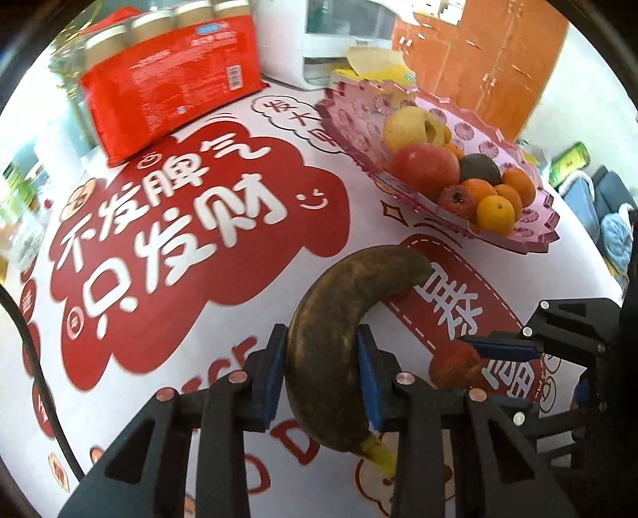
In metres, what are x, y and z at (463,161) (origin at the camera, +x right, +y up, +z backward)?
(0.151, 0.112, -0.202)

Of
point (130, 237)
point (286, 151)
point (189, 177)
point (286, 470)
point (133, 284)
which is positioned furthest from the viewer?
point (286, 151)

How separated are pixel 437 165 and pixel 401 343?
142 millimetres

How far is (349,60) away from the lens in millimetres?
291

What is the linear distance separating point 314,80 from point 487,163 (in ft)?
1.051

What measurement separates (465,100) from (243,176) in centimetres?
182.5

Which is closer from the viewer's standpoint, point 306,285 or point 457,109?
point 306,285

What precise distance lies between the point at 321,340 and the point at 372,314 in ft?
0.241

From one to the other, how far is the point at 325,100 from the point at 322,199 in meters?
0.098

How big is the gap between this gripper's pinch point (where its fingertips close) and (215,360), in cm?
7.1

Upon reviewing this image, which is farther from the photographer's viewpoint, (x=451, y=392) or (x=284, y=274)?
(x=284, y=274)

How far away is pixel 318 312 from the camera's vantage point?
0.364ft

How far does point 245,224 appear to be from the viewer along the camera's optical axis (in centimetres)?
19.6

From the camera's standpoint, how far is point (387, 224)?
209 mm

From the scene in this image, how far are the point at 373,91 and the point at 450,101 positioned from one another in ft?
0.402

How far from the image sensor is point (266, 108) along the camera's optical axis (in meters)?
0.306

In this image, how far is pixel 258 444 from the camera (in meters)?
0.119

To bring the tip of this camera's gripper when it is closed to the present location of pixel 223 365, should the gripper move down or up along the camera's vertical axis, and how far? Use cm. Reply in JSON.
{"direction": "down", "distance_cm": 2.7}

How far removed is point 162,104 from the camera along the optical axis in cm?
21.6

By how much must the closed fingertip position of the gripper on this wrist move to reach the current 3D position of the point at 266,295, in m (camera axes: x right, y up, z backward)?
(-0.035, 0.017, -0.037)

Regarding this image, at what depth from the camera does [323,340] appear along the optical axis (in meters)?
0.104

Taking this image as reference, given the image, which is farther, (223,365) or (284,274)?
(284,274)

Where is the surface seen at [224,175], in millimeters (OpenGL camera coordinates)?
(-94, 97, -224)

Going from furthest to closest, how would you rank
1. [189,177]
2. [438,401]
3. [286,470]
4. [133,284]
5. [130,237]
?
[189,177], [130,237], [133,284], [286,470], [438,401]

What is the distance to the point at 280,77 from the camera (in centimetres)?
33.8

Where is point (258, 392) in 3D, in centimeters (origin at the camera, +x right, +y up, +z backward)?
(-2.0, -4.1, -7.4)

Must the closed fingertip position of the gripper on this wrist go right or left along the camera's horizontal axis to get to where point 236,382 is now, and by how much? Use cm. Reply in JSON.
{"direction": "left", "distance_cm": 2.8}
